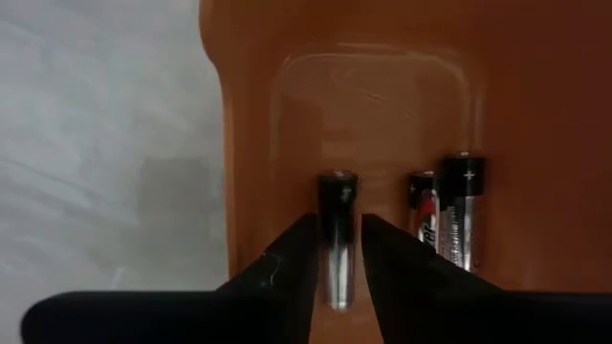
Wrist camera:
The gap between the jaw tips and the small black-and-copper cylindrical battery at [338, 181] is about 1.7 centimeters.
